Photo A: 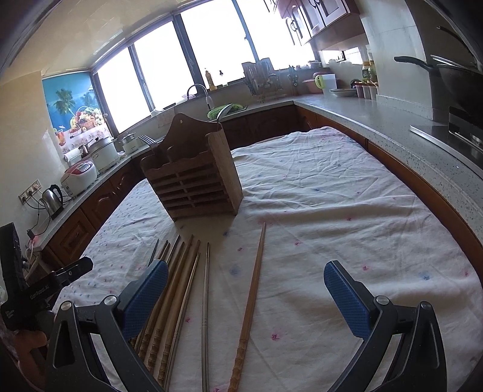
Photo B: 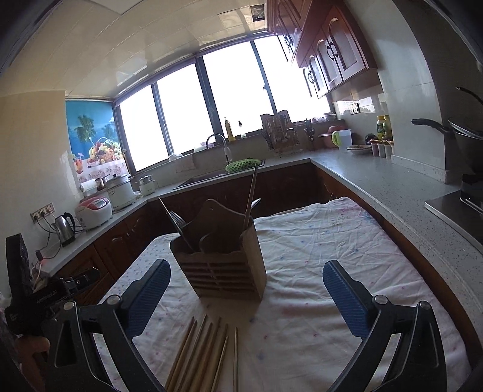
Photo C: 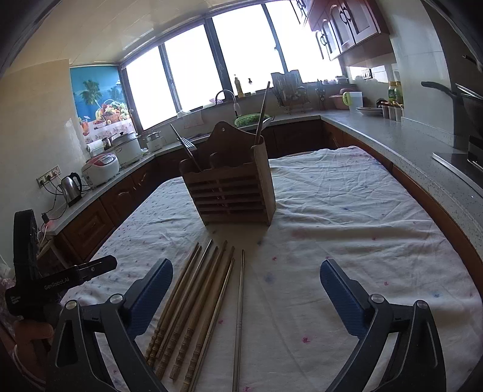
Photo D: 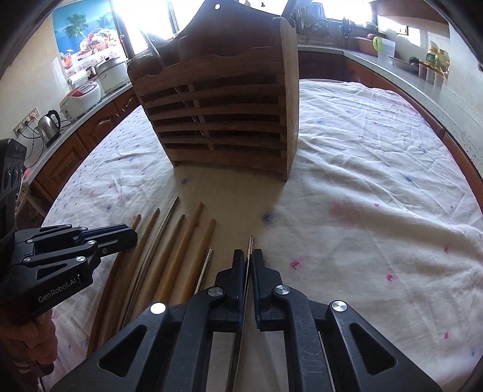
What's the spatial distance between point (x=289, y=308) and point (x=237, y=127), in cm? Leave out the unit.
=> 13.1
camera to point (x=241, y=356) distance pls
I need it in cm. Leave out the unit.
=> 8.7
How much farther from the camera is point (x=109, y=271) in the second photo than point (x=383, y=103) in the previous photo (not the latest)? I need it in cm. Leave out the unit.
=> 26.3
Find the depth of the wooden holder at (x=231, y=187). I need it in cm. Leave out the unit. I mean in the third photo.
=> 30.7
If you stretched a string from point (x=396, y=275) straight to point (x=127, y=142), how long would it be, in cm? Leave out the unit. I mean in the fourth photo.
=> 43.9
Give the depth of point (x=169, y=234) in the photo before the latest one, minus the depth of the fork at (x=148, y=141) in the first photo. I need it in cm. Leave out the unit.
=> 6.4
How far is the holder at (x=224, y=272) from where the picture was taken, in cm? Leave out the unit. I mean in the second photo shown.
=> 30.0
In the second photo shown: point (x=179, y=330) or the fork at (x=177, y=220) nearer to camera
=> point (x=179, y=330)
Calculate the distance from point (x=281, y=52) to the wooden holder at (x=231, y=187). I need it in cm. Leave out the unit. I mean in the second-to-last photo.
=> 198.9
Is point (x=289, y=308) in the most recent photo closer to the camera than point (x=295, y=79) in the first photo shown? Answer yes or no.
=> yes
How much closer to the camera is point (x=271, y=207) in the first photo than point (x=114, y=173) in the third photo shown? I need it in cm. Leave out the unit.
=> 85.2
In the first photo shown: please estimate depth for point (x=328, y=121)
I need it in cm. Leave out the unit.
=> 60.8
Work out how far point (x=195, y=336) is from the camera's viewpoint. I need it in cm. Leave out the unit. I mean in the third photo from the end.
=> 25.6
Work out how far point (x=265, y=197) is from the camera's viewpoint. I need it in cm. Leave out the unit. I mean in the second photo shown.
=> 138.9
